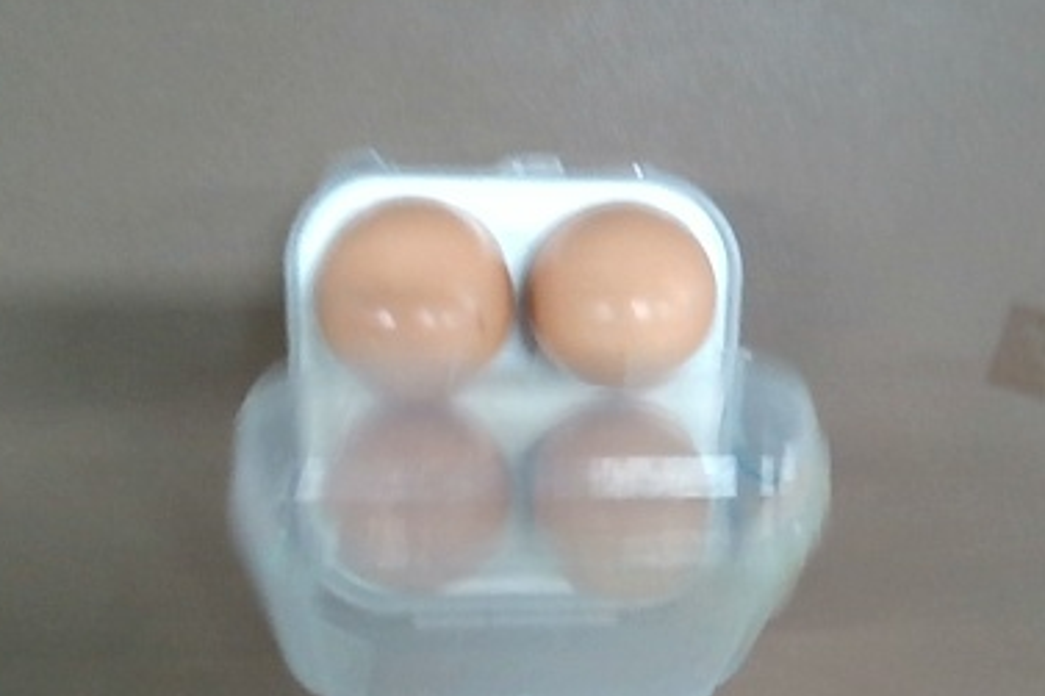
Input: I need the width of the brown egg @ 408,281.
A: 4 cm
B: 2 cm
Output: A: 4 cm
